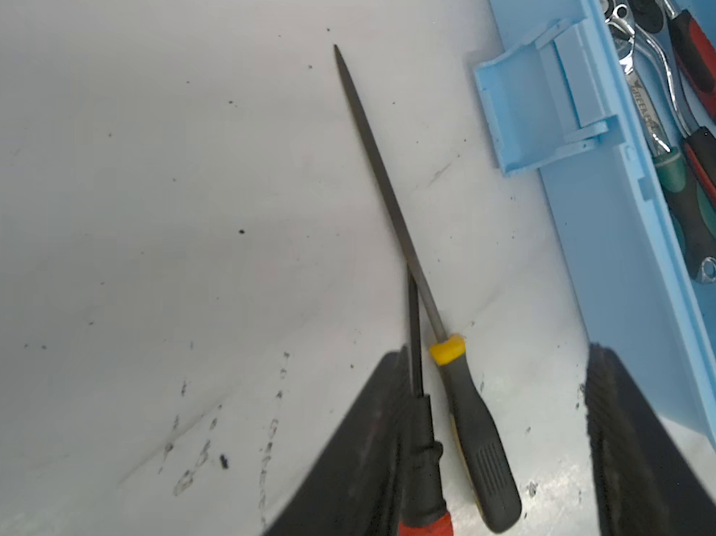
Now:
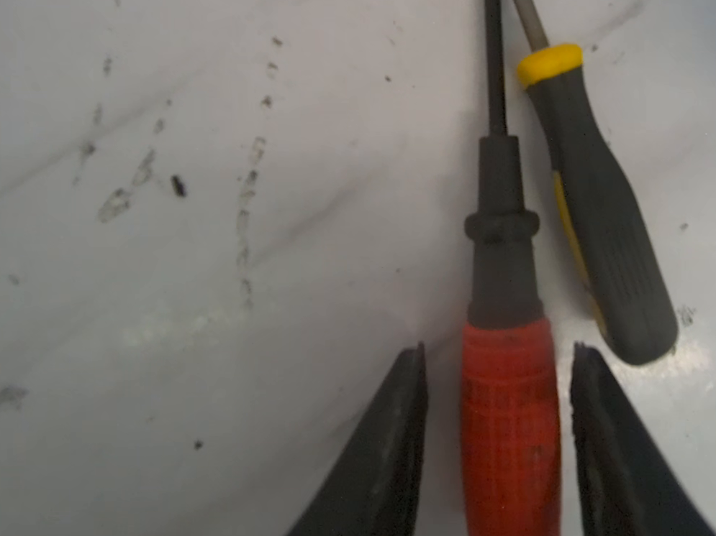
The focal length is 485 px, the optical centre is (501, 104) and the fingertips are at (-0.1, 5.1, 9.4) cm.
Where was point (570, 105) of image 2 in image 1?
[459, 376]
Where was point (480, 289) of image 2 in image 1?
[409, 500]
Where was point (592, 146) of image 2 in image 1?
[472, 400]
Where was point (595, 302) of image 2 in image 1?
[475, 495]
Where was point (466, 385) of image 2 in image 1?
out of view
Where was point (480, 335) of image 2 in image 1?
[410, 531]
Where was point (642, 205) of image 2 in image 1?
[501, 430]
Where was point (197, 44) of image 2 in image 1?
[238, 365]
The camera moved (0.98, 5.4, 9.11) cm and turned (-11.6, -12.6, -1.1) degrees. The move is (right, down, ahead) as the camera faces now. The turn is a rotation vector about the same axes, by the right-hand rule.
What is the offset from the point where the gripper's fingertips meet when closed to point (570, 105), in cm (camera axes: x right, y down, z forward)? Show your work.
In image 1: (459, 376)
Lens distortion: small, but non-square pixels can throw off triangulation
Depth by eye: about 9.5 cm
Right of the camera = (x - centre x) * depth / focal length = (570 - 501) * 9.5 / 485 = 1.4 cm
Down from the camera = (y - centre y) * depth / focal length = (105 - 104) * 9.5 / 485 = 0.0 cm
Offset = (right, down, depth) - fingertips = (1.4, 0.0, 9.5) - (-0.1, 5.1, 9.4) = (1.5, -5.1, 0.1) cm
Between the fingers? no
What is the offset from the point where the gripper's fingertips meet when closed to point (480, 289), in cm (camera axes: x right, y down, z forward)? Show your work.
In image 1: (409, 500)
Lens distortion: small, but non-square pixels can throw off triangulation
Depth by eye: about 9.3 cm
Right of the camera: about -0.4 cm
Down from the camera: about 3.3 cm
Offset = (right, down, depth) - fingertips = (-0.4, 3.3, 9.3) - (-0.1, 5.1, 9.4) = (-0.3, -1.8, -0.1) cm
Between the fingers? maybe
